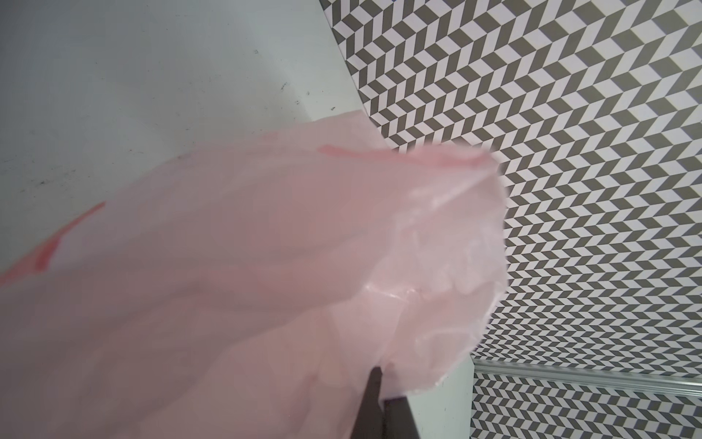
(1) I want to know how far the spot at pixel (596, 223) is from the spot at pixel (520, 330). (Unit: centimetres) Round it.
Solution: 37
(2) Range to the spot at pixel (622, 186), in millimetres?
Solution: 436
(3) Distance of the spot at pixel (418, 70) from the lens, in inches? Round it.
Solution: 17
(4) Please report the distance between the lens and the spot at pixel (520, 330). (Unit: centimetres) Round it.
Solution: 72
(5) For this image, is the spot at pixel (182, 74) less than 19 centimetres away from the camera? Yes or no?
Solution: No
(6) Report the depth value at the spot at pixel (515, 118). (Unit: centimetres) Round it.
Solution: 43
